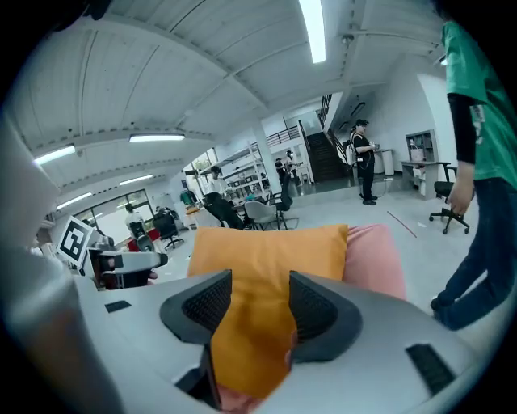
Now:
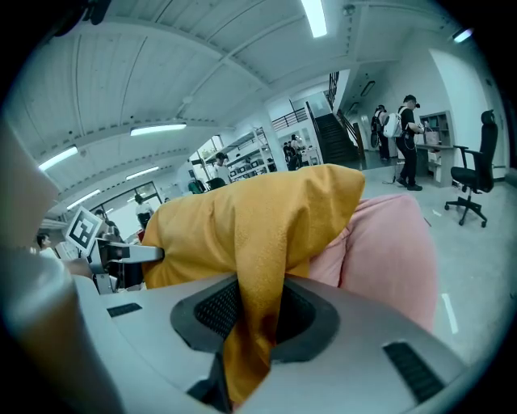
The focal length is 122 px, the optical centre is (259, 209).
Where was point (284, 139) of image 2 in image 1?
[277, 155]
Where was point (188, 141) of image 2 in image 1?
[184, 153]
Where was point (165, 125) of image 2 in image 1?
[163, 135]
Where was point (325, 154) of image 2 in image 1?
[315, 171]
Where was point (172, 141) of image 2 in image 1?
[168, 150]
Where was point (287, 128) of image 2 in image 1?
[280, 145]
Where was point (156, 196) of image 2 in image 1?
[147, 204]
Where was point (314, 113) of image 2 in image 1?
[306, 131]
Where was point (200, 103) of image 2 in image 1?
[200, 117]
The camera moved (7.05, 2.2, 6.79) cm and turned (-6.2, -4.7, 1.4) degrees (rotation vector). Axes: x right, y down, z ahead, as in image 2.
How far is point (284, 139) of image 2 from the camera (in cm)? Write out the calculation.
Same point in image 1: (277, 155)
Lens distortion: too large to triangulate
Depth by eye ≈ 745.9 cm
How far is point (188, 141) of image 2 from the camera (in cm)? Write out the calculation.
Same point in image 1: (184, 153)
Lens distortion: too large to triangulate
Depth by eye ≈ 354.8 cm
